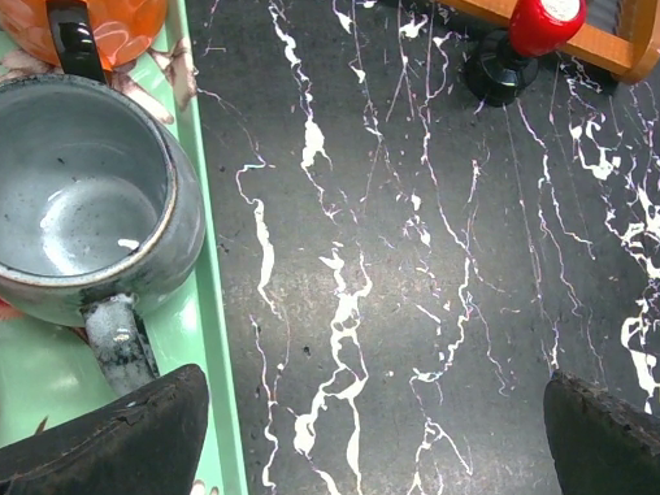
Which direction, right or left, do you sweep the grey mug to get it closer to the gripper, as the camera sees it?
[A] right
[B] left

[A] right

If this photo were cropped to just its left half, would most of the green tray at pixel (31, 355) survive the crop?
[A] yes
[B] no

[A] yes

